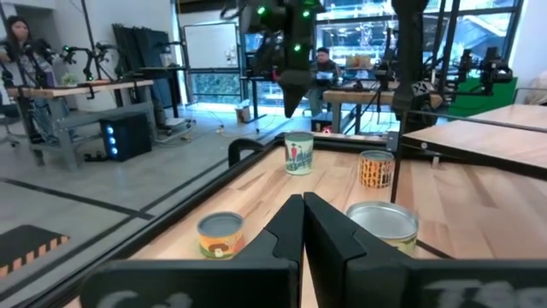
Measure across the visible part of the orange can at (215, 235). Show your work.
Actual size ≈ 5.5 cm
Edges: (199, 237), (241, 234)
Size in the image = √((241 - 199)² + (237 - 234)²) = 42 px
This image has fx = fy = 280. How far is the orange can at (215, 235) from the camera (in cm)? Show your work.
Depth = focal length × actual size / size in the image = 280 × 5.5 / 42 = 36.7 cm
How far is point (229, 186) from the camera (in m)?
0.567
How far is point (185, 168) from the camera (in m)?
2.733
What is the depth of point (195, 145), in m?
3.462
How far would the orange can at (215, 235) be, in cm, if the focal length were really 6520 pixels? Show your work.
Depth = focal length × actual size / size in the image = 6520 × 5.5 / 42 = 853.8 cm
